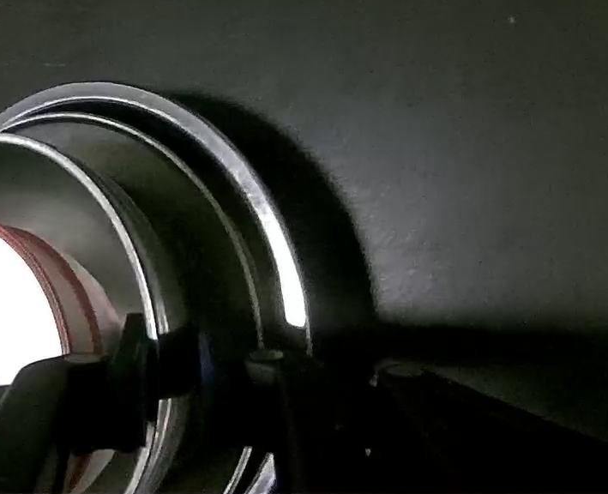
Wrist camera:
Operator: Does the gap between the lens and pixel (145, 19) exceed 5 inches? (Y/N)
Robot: Y
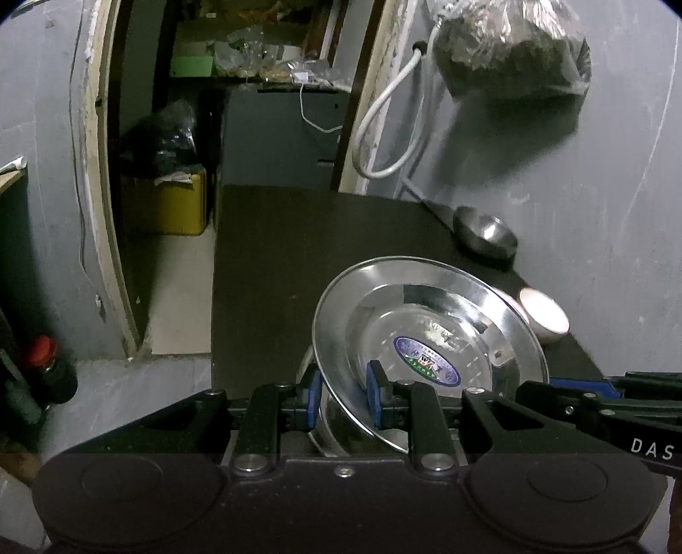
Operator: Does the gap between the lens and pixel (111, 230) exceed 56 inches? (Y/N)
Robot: N
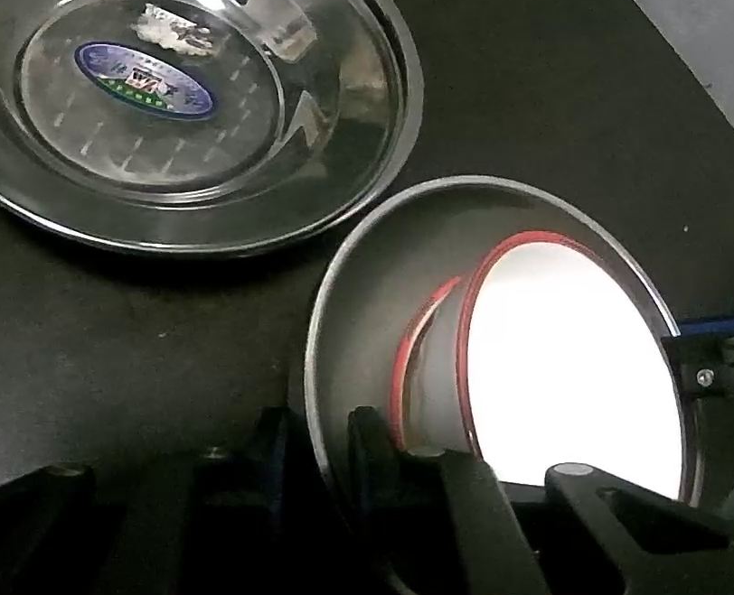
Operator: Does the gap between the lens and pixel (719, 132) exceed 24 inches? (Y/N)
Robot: N
